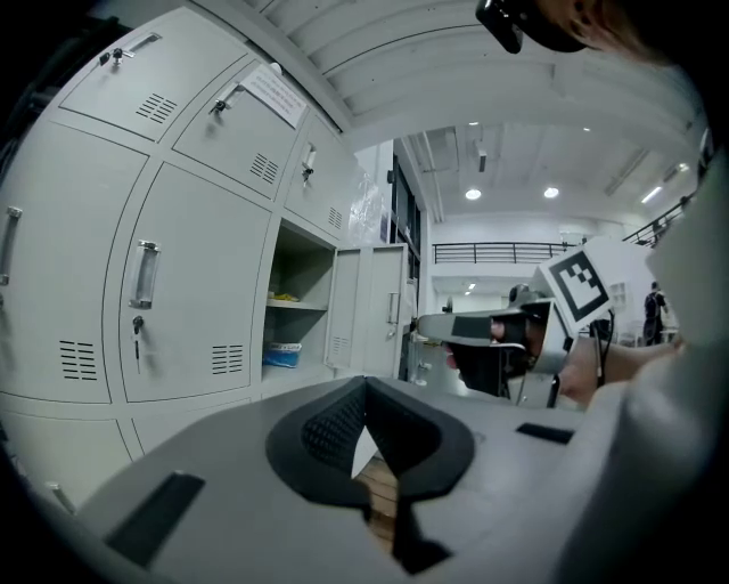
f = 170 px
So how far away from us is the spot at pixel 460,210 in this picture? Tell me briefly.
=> Looks like 575.0 centimeters.
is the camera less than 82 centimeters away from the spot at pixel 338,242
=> yes
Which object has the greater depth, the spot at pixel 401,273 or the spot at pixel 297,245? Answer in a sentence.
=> My answer is the spot at pixel 297,245.
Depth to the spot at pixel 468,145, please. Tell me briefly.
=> Maybe 325.9 centimeters.
